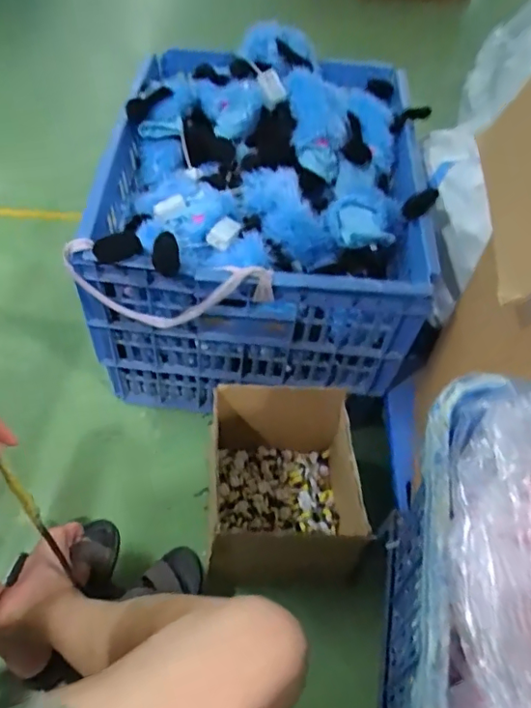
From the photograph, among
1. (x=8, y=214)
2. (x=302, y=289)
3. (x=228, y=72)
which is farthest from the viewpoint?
(x=8, y=214)

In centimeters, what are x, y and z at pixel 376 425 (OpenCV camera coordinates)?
(27.0, 17.6, 132.5)

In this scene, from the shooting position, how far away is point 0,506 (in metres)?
0.974

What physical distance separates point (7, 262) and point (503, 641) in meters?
1.475

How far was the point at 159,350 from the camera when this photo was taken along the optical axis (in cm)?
107.7

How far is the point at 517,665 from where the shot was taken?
37.6 cm

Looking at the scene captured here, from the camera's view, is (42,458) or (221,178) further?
(221,178)

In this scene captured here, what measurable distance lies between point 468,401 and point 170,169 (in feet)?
2.853

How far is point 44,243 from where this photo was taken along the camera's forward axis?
148.9 centimetres

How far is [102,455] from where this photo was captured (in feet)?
3.694

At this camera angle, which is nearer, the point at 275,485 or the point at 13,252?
the point at 275,485

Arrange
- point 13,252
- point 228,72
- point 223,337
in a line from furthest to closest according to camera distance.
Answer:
point 13,252
point 228,72
point 223,337

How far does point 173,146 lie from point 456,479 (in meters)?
0.955

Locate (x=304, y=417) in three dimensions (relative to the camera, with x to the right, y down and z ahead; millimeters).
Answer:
(76, 127, 1063)

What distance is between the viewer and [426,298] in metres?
0.902

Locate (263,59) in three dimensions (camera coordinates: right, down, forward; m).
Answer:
(-0.009, -0.712, 1.335)

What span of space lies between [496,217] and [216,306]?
1.511 ft

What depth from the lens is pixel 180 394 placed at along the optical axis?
1.209 metres

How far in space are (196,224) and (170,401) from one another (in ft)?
1.367

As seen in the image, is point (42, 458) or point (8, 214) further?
point (8, 214)

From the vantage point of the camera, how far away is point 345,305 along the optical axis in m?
0.939

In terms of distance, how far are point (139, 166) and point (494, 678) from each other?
3.712 ft

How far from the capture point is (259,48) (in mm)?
1364
